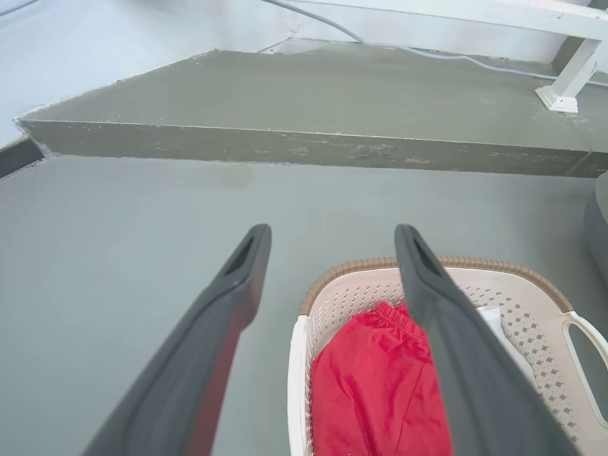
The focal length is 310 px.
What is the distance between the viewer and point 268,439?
35.3cm

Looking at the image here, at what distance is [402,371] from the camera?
0.328 m

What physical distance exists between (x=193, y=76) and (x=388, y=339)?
0.568 meters

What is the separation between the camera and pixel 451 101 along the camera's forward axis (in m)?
0.600

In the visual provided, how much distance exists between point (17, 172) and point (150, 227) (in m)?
0.275

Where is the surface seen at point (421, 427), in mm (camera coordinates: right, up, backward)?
(117, -200, -304)

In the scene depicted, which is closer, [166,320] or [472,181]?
[166,320]

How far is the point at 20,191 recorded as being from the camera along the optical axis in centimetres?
51.5

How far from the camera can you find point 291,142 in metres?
0.533

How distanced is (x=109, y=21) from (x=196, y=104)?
179mm

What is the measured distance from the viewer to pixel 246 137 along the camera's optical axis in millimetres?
525

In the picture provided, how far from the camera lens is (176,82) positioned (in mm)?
575

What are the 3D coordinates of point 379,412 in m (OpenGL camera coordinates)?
(0.078, -0.191, -0.318)

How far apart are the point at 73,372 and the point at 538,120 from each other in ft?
2.860

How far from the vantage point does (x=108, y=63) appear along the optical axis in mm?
530

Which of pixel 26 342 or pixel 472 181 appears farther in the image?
pixel 472 181

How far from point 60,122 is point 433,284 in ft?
2.054

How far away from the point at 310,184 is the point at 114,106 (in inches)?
14.02

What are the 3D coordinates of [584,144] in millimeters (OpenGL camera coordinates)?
(548, 163, -553)

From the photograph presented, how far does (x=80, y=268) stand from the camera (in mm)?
452

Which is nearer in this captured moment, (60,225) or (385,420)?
(385,420)
